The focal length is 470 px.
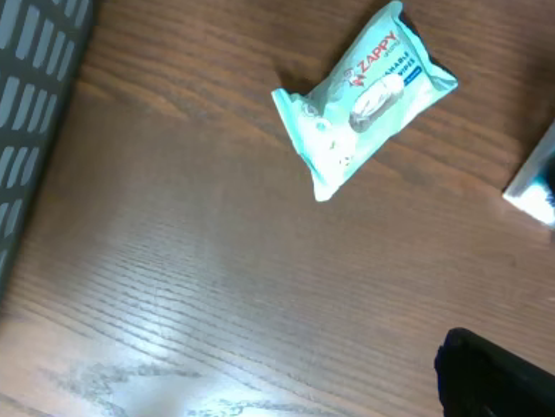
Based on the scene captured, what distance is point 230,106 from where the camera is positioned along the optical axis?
34.0 centimetres

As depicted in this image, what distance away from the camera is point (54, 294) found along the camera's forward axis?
13.39 inches

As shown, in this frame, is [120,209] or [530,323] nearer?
[120,209]

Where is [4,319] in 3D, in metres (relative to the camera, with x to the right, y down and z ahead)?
(-0.213, 0.087, 0.339)

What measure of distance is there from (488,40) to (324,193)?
16.1cm

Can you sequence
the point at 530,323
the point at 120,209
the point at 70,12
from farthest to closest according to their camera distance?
the point at 530,323
the point at 120,209
the point at 70,12

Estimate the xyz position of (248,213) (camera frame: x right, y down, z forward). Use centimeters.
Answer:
(-2.2, 0.4, 34.6)

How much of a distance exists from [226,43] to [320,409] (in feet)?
0.925

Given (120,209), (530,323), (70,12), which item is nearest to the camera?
(70,12)

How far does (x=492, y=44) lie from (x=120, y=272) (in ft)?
1.046

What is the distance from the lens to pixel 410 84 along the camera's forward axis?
12.23 inches

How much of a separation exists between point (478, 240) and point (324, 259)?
11.1 cm

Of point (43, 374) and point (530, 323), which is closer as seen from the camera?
point (43, 374)

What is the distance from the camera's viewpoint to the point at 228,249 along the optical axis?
34.7 cm

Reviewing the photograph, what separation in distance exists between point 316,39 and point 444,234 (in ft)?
0.559

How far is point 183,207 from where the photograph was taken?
34.3cm

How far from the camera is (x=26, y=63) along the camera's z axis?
0.762ft

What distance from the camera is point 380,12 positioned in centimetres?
31.9

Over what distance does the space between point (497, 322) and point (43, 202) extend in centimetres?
35.0

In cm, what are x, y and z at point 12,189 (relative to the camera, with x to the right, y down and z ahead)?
(-17.2, -1.2, 28.0)

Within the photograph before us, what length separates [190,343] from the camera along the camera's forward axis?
1.148 ft

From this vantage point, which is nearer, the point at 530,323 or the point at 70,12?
the point at 70,12

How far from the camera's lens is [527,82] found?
1.160 feet
